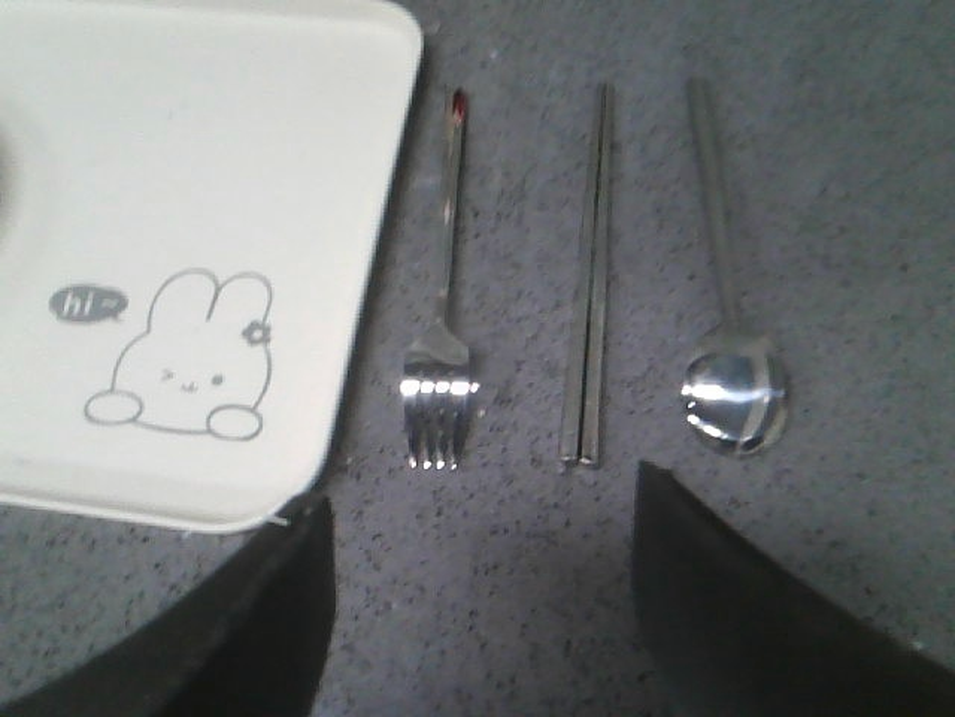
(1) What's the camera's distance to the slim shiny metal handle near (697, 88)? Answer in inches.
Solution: 13.3 in
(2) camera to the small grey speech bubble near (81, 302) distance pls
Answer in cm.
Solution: 29.7 cm
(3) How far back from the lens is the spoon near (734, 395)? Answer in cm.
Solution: 26.7 cm
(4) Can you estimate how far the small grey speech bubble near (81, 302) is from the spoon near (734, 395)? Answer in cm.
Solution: 25.6 cm
